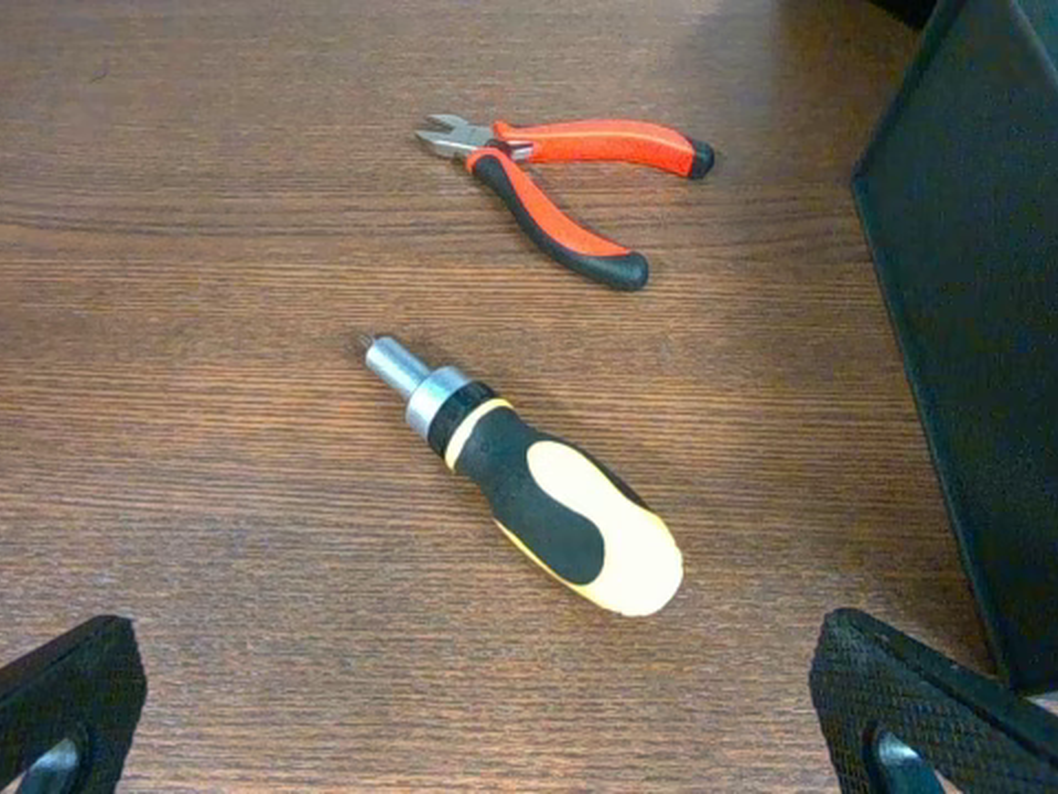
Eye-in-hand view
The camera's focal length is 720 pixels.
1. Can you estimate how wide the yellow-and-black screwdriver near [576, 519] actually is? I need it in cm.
2.4
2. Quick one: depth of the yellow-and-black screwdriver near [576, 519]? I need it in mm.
173
